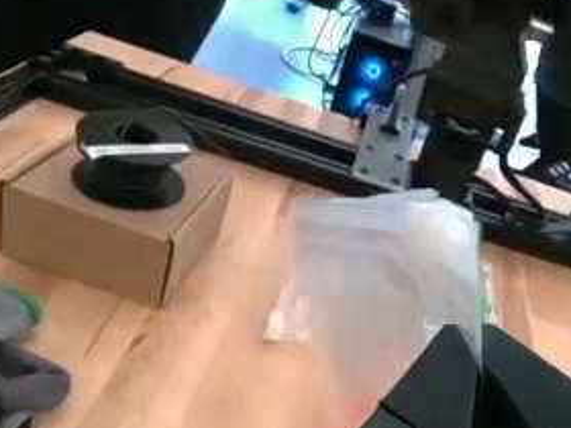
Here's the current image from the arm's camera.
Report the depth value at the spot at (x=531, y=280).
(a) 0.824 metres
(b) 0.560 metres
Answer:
(b) 0.560 metres
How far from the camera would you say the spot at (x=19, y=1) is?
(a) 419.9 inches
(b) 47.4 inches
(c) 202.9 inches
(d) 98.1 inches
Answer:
(b) 47.4 inches
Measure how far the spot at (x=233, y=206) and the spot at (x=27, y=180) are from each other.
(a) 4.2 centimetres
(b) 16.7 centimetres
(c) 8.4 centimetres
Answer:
(b) 16.7 centimetres
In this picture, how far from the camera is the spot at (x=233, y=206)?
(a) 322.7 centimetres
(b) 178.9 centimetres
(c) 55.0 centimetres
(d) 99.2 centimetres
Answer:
(c) 55.0 centimetres
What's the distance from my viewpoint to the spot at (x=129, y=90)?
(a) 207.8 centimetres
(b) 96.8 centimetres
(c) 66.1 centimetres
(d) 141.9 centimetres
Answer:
(c) 66.1 centimetres
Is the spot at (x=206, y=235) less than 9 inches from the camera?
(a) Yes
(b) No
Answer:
(b) No
